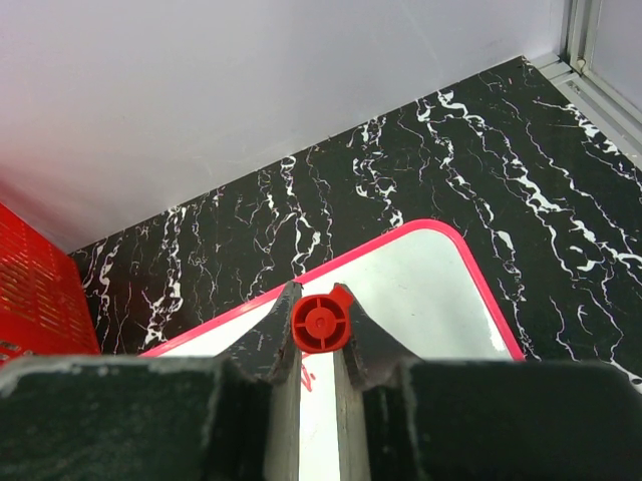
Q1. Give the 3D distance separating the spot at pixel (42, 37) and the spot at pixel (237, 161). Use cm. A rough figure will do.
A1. About 28 cm, straight-line.

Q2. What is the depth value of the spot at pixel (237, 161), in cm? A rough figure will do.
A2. Depth: 63 cm.

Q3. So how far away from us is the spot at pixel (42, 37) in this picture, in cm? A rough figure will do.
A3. It's about 44 cm away.

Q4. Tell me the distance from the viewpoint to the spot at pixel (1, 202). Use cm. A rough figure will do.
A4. Roughly 60 cm.

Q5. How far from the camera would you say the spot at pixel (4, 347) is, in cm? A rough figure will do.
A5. Roughly 42 cm from the viewpoint.

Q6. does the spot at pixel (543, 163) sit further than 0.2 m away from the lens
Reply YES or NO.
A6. YES

